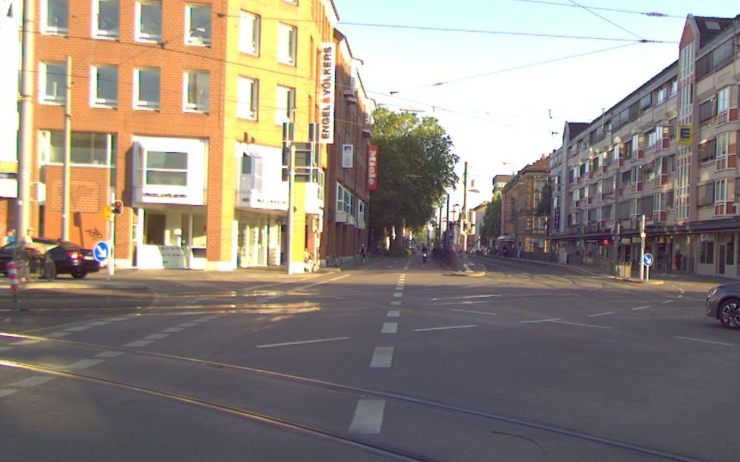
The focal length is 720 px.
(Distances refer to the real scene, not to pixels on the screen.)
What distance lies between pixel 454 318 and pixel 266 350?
5151mm

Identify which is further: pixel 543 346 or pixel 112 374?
pixel 543 346

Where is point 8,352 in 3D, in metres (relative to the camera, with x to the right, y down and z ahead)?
(-4.34, 1.43, 9.29)

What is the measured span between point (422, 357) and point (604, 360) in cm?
235

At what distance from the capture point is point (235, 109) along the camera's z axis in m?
37.9

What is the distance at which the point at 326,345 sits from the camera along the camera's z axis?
10110mm

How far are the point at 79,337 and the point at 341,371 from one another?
4500 millimetres

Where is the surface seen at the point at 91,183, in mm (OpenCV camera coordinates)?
(-13461, -2209, 37398)

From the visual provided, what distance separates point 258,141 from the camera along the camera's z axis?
39.2 meters

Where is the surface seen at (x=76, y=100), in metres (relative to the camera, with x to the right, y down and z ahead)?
(-14.16, -6.13, 37.44)

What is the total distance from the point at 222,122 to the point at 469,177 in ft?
49.5

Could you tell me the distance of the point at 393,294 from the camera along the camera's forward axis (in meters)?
20.8

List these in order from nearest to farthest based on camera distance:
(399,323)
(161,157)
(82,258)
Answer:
1. (399,323)
2. (82,258)
3. (161,157)

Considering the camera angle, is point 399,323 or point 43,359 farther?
point 399,323

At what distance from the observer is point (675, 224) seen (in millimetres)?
53773

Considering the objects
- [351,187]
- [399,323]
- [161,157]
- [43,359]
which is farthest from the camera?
[351,187]

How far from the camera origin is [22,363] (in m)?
8.57

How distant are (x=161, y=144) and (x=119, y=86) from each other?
3459mm

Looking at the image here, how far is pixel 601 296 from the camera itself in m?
22.0

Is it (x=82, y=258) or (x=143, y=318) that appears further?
(x=82, y=258)

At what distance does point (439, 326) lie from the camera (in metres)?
12.1

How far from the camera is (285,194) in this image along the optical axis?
129 ft

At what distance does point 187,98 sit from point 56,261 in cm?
1470
